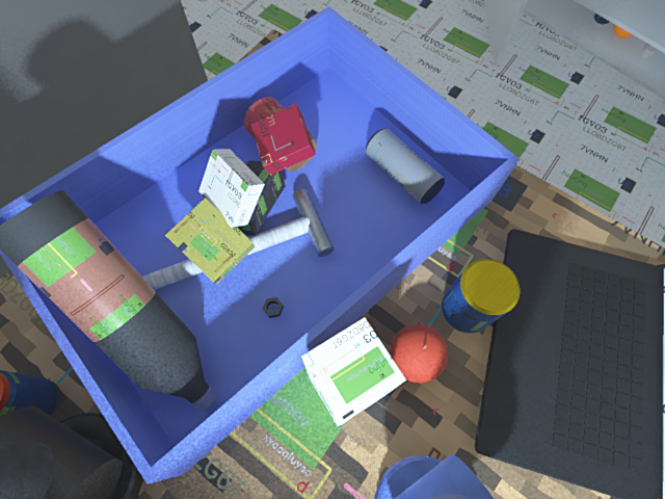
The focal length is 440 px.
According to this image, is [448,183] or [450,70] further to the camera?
[450,70]

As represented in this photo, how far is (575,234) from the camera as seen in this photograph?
697mm

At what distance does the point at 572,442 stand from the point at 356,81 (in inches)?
25.37

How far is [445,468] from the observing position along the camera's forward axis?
0.450 m

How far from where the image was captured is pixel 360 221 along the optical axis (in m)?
0.700

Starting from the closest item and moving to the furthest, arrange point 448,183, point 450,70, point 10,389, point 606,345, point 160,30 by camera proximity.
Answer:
1. point 10,389
2. point 606,345
3. point 448,183
4. point 160,30
5. point 450,70

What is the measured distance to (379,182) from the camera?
72.9 centimetres

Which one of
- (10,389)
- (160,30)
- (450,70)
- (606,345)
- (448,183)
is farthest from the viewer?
(450,70)

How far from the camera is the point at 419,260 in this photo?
63.7 centimetres

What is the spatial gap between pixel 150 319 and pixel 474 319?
0.399 m

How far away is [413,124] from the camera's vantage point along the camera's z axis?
73.1cm

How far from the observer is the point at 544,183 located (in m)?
0.733

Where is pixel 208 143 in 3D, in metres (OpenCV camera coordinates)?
(-0.211, -0.179, 0.746)

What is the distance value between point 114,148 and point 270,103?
24.3 centimetres

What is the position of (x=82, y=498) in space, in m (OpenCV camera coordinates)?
(-0.250, 0.249, 0.441)

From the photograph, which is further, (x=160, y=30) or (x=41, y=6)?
(x=160, y=30)

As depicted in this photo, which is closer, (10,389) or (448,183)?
(10,389)

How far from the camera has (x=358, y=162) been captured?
744mm

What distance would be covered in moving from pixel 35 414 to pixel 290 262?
360mm

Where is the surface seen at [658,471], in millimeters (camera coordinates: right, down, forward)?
(409, 279, 552)

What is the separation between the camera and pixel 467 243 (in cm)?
68.9

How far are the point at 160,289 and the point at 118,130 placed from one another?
0.619 m

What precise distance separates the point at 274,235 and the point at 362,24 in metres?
1.426
